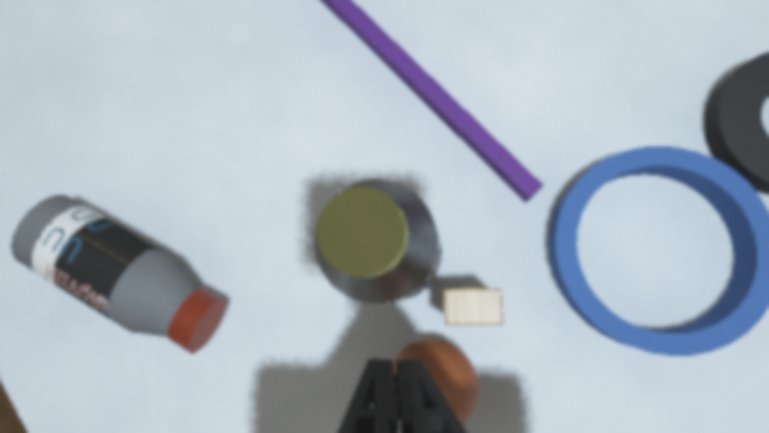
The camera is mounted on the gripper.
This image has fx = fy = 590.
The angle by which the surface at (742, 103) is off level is 0 deg.
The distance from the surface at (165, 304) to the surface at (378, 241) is 14 centimeters.
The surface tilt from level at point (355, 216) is 0 deg.
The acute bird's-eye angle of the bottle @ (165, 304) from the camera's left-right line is 27 deg.
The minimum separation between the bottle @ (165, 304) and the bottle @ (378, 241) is 7 centimeters.
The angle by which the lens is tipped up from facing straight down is 10 deg.
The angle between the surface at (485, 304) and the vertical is 90 deg.
